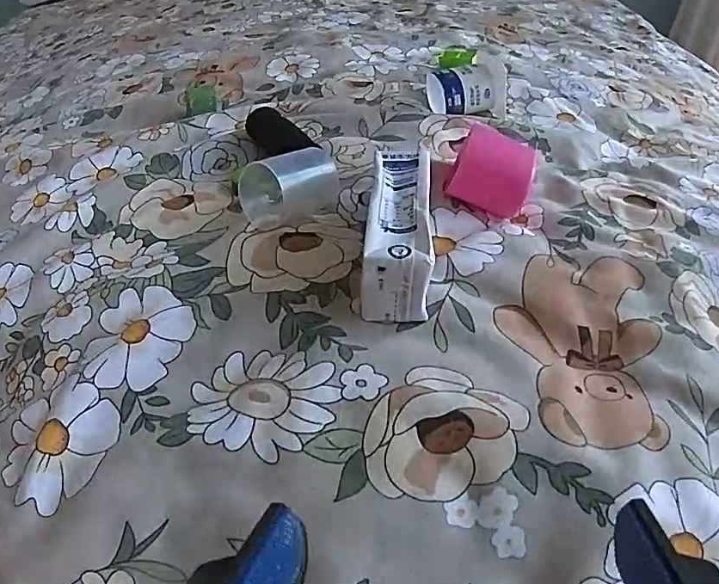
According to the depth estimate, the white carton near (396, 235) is 28.1 centimetres from the camera.
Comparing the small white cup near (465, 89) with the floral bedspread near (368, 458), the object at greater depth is the small white cup.
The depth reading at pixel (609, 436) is 22.6 centimetres.
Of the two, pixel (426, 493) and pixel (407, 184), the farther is pixel (407, 184).
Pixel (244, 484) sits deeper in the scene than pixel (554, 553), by 3.3 centimetres.
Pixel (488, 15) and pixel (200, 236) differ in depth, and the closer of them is pixel (200, 236).
